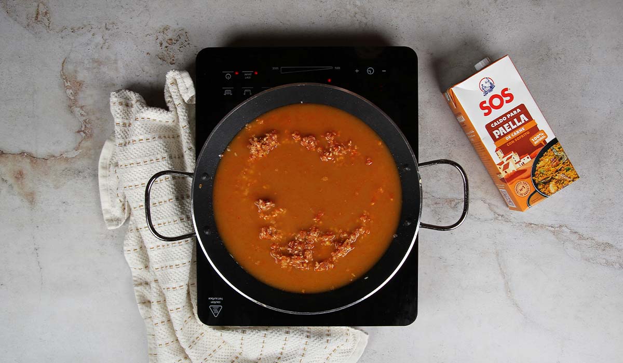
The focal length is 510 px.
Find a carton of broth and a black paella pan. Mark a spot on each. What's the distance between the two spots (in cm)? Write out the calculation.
Carton of broth: pixel (510, 134), depth ~ 66.4 cm
Black paella pan: pixel (220, 248), depth ~ 64.6 cm
Difference across the image ~ 40.5 cm
Depth difference = 66.4 - 64.6 = 1.8 cm
Distance = sqrt(difference across the image**2 + depth difference**2) = sqrt(40.5**2 + 1.8**2) = 40.5 cm
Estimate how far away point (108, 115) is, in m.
0.73
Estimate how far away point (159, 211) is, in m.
0.69
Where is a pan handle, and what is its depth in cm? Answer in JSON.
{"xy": [464, 195], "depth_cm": 65.9}
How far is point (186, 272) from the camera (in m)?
0.70
